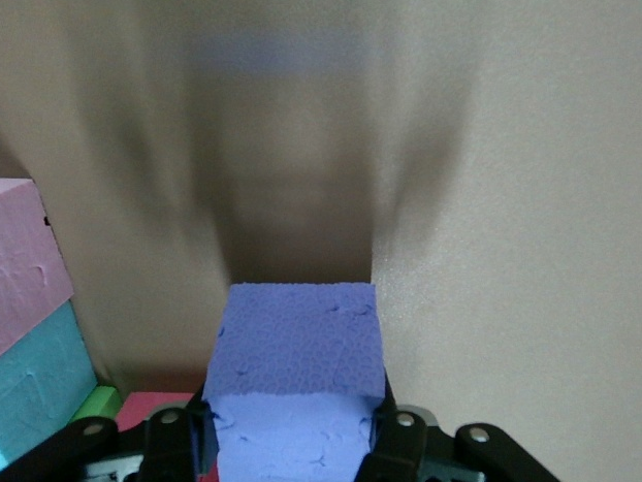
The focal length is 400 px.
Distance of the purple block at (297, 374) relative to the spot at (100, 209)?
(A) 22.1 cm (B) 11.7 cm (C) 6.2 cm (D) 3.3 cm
(B) 11.7 cm
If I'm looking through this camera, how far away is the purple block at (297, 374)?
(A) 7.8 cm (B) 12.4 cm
(B) 12.4 cm
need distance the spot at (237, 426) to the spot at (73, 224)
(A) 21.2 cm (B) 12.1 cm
(B) 12.1 cm
